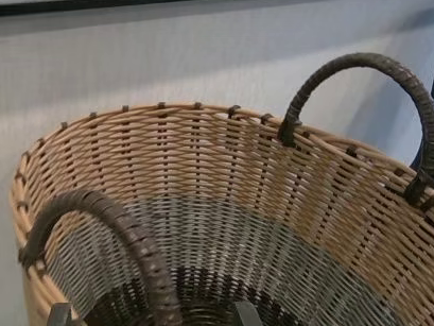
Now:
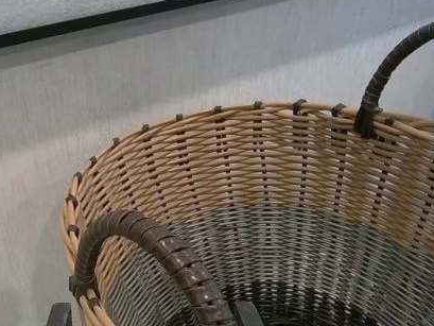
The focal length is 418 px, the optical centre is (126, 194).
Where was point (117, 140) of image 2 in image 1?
[65, 124]
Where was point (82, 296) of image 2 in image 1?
[31, 267]
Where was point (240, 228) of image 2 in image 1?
[171, 217]
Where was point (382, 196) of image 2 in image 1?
[295, 198]
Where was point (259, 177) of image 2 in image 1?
[193, 172]
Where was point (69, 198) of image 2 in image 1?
[18, 175]
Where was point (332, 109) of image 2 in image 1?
[261, 118]
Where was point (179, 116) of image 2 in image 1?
[126, 107]
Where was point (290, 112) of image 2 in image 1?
[225, 115]
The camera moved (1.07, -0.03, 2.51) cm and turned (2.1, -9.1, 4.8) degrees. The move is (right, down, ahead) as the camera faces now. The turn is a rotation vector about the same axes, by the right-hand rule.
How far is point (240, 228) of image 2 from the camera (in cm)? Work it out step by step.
In image 1: (171, 217)
Lens distortion: small
With the camera's turn undone = (171, 217) rotated by (-2.1, 9.1, -4.8) degrees = (243, 227)
Parallax in x = 243 - 240 = 3 px, too small to triangulate
Estimated depth ≈ 49.1 cm
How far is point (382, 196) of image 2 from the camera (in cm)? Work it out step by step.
In image 1: (295, 198)
Lens distortion: small
With the camera's turn undone = (295, 198) rotated by (-2.1, 9.1, -4.8) degrees = (379, 196)
Parallax in x = 379 - 382 = -3 px, too small to triangulate
Estimated depth ≈ 38.2 cm
